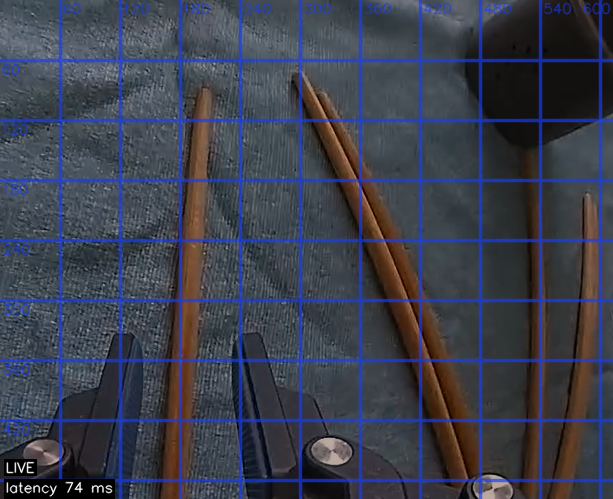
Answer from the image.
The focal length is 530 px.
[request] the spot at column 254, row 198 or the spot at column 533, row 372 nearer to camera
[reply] the spot at column 254, row 198
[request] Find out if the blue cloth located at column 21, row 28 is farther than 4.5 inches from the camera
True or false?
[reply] true
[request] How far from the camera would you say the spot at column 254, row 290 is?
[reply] around 7.0 inches
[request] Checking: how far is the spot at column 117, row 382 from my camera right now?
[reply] around 3.8 inches
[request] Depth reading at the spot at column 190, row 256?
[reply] around 6.5 inches
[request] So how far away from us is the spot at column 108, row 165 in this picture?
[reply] around 6.3 inches
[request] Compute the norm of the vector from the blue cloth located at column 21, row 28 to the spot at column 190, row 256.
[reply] around 3.9 inches
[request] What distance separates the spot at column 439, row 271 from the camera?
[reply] around 8.7 inches
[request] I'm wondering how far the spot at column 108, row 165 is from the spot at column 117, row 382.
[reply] around 3.4 inches
